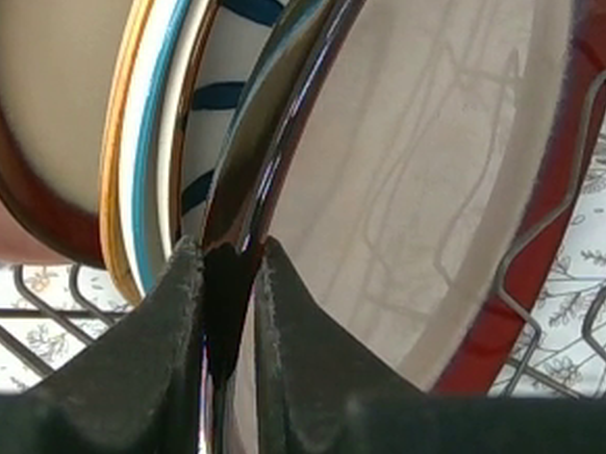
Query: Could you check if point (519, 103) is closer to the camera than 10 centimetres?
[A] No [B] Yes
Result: A
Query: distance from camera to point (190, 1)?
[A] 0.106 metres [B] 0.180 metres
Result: B
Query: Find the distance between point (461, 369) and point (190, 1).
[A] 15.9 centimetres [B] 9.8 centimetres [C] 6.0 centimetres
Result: A
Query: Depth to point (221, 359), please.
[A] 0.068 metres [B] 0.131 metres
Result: B
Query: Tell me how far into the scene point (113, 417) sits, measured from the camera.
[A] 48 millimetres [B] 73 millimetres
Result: B
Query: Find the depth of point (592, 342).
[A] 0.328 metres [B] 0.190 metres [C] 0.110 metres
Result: A
